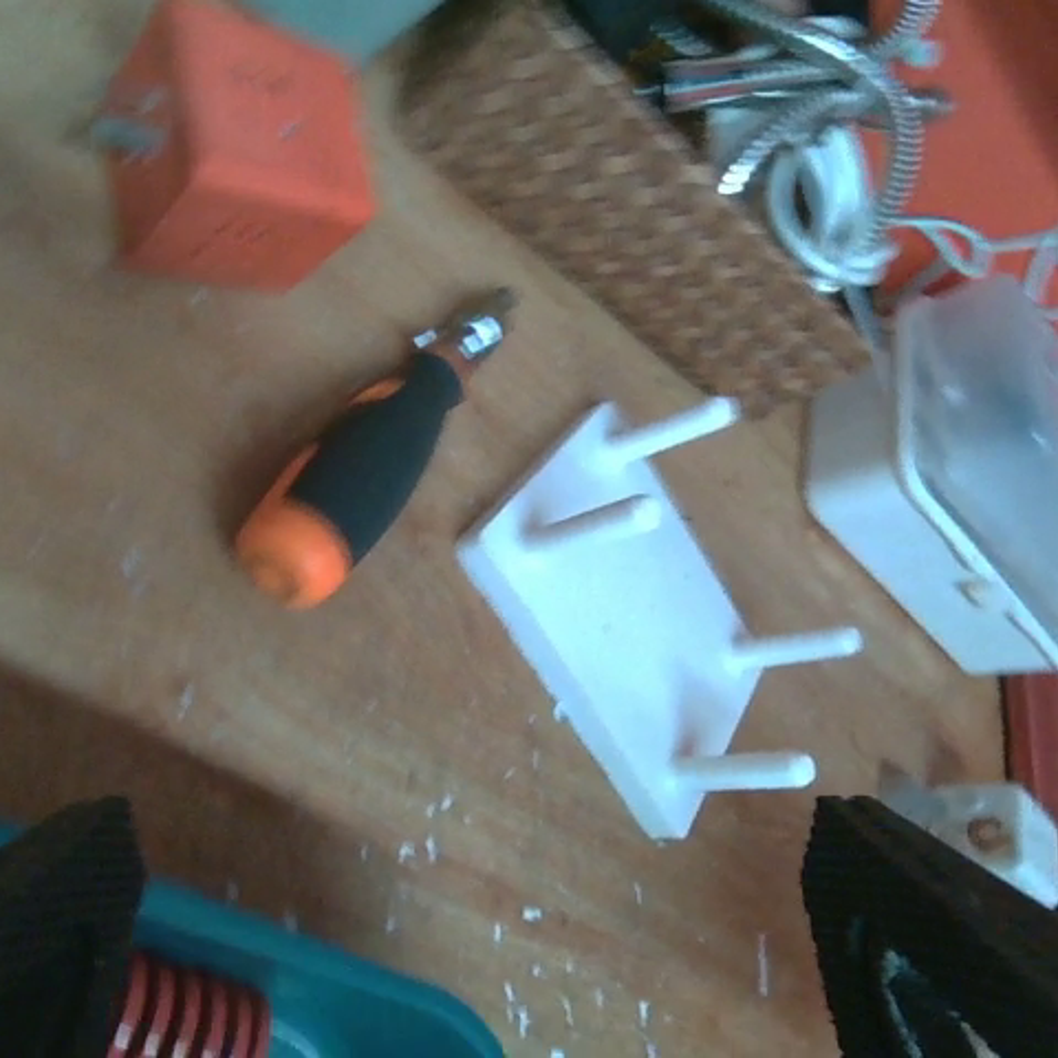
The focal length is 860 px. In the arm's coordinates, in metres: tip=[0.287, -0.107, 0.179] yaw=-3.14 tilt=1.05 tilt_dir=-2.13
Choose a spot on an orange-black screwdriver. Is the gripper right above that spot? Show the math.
Orange-black screwdriver: at (349, 483)
Where the gripper would land: (18, 863)
Offset right in the image ≈ 0.064 m
Offset up in the image ≈ 0.109 m
Image right, in the arm's axes = (cos(yaw), sin(yaw)) = (cos(-3.14), sin(-3.14)) = (-1.000, -0.002)
Image up, in the arm's axes = (-sin(yaw), cos(yaw)) = (0.002, -1.000)
Move = offset right × image right + offset up × image up = 0.064 × (-1.000, -0.002) + 0.109 × (0.002, -1.000) = (-0.064, -0.109) m
Target = tip + move = (0.287, -0.107) + (-0.064, -0.109) = (0.223, -0.216) m
Distance to move = √((-0.064)² + (-0.109)²) = 0.126 m
Lined up (within 0.02 m)? 0.126 ≥ 0.02, so no
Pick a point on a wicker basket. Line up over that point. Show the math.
Wicker basket: at (516, 104)
Where the gripper would land: (18, 863)
Offset right in the image ≈ 0.116 m
Offset up in the image ≈ 0.285 m
Image right, in the arm's axes = (cos(yaw), sin(yaw)) = (cos(-3.14), sin(-3.14)) = (-1.000, -0.002)
Image up, in the arm's axes = (-sin(yaw), cos(yaw)) = (0.002, -1.000)
Move = offset right × image right + offset up × image up = 0.116 × (-1.000, -0.002) + 0.285 × (0.002, -1.000) = (-0.115, -0.285) m
Target = tip + move = (0.287, -0.107) + (-0.115, -0.285) = (0.172, -0.392) m
Distance to move = √((-0.115)² + (-0.285)²) = 0.307 m
Lined up to begin with (within 0.02 m)? 0.307 ≥ 0.02, so no
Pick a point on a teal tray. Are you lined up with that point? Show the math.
Teal tray: at (344, 1026)
Where the gripper would land: (18, 863)
Offset right in the image ≈ 0.086 m
Offset up in the image ≈ -0.041 m
Image right, in the arm's axes = (cos(yaw), sin(yaw)) = (cos(-3.14), sin(-3.14)) = (-1.000, -0.002)
Image up, in the arm's axes = (-sin(yaw), cos(yaw)) = (0.002, -1.000)
Move = offset right × image right + offset up × image up = 0.086 × (-1.000, -0.002) + (-0.041) × (0.002, -1.000) = (-0.086, 0.041) m
Target = tip + move = (0.287, -0.107) + (-0.086, 0.041) = (0.201, -0.066) m
Distance to move = √((-0.086)² + 0.041²) = 0.095 m
Lined up (within 0.02 m)? 0.095 ≥ 0.02, so no
